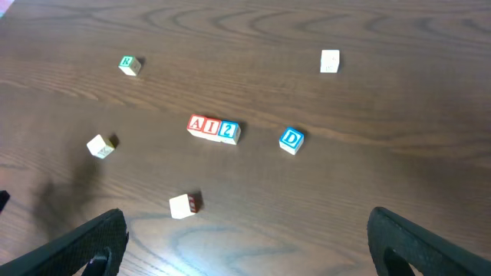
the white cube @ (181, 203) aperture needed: 1.6 inches
